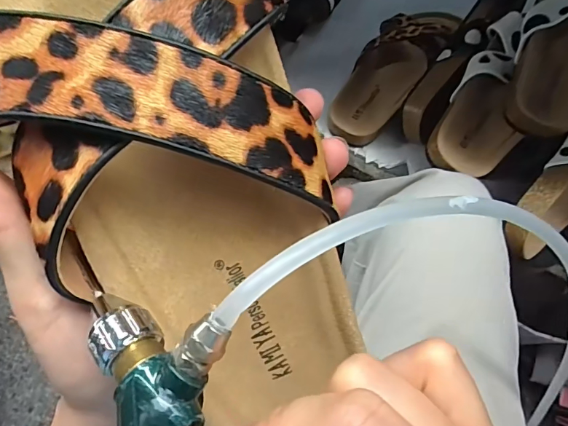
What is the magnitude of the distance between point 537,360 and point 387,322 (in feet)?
1.91

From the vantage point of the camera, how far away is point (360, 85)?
539 mm

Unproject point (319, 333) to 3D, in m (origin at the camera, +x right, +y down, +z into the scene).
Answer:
(0.014, 0.048, 0.167)

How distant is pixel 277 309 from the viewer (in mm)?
167

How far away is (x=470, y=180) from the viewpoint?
41.0 cm

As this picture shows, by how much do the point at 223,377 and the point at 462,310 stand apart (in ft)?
0.77

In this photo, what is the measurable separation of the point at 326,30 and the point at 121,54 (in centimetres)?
53.1

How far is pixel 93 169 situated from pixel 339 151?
0.09 meters

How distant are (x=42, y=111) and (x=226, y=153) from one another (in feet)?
0.16

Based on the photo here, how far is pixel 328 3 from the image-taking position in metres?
0.58

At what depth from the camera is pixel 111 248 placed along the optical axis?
0.14m

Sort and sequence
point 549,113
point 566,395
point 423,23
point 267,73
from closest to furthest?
point 267,73 → point 549,113 → point 423,23 → point 566,395

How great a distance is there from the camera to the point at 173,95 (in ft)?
0.38

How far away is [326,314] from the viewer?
0.531 ft

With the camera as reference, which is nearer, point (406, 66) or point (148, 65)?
point (148, 65)

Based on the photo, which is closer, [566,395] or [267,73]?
[267,73]

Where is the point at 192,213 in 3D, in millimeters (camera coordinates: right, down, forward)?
(-34, 0, 154)

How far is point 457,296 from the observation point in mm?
333

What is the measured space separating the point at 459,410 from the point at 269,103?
10.1 centimetres

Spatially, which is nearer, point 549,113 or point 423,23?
point 549,113

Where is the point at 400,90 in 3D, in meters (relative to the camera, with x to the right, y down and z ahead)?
(0.143, -0.152, 0.535)

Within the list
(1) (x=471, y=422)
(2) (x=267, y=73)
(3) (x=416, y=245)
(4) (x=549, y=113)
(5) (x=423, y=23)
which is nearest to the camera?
(1) (x=471, y=422)

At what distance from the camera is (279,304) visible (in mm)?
167
